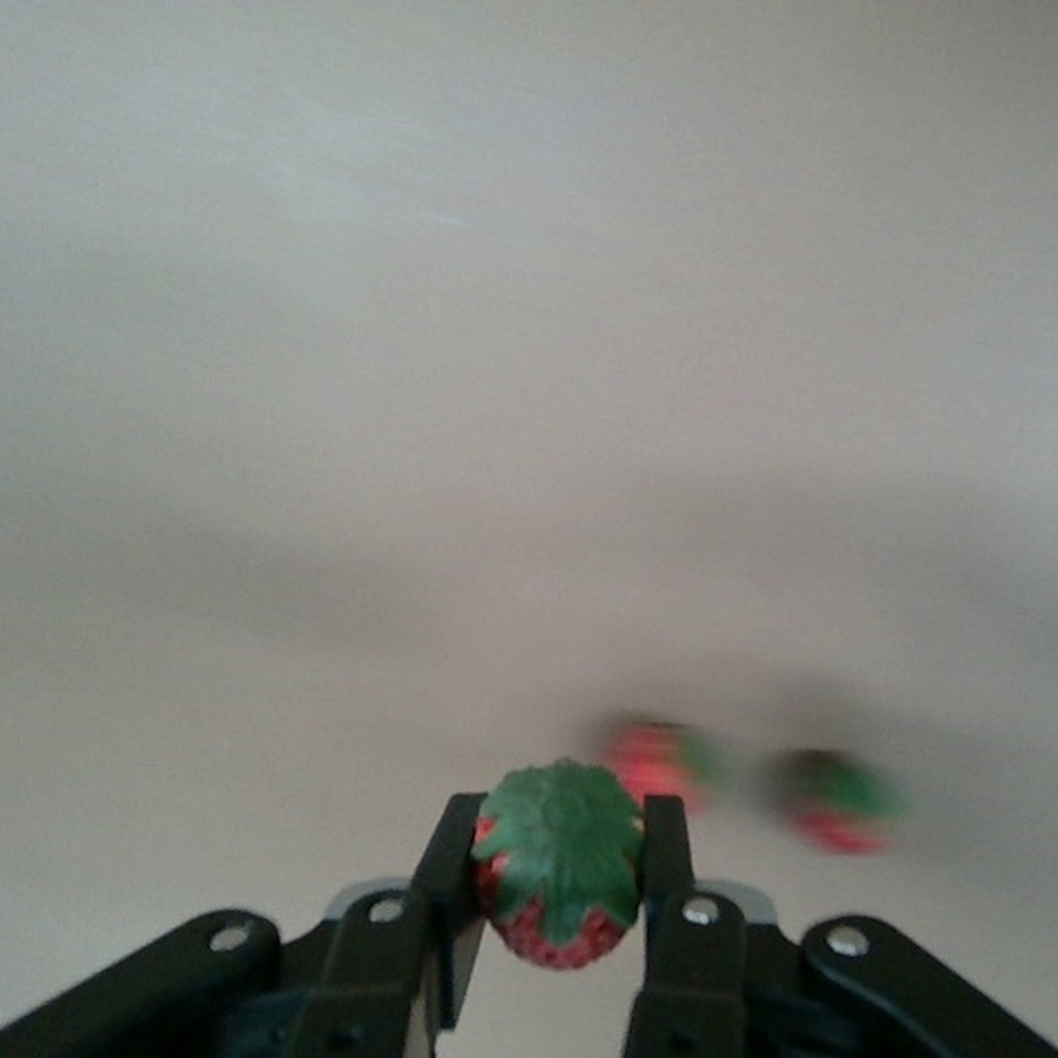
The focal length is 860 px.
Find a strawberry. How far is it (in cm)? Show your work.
Position in the image: (559, 827)
Endpoints: (550, 966), (562, 760)
Apparent span = sqrt((562 - 550)^2 + (966 - 760)^2) = 206 px
Real span: about 3.2 cm
Depth = focal length * real span / apparent span = 860 * 3.2 / 206 = 13.4 cm
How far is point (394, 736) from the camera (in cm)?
30.6
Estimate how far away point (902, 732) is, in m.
0.296
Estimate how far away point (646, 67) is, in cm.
25.0
